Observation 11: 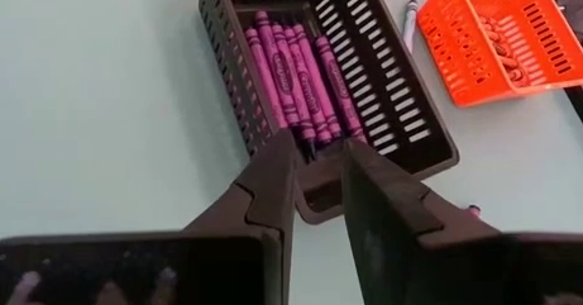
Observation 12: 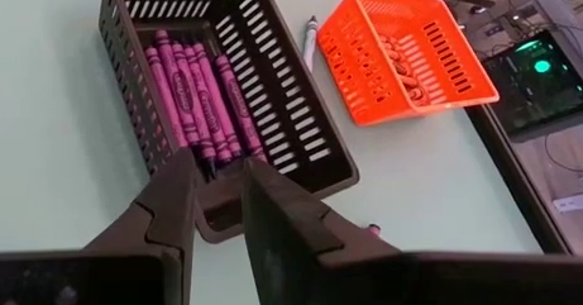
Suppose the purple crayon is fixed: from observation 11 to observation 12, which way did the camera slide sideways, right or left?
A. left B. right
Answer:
B
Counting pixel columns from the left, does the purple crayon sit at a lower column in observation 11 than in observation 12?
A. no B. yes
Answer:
A
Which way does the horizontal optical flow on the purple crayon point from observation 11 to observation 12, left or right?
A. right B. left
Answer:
B
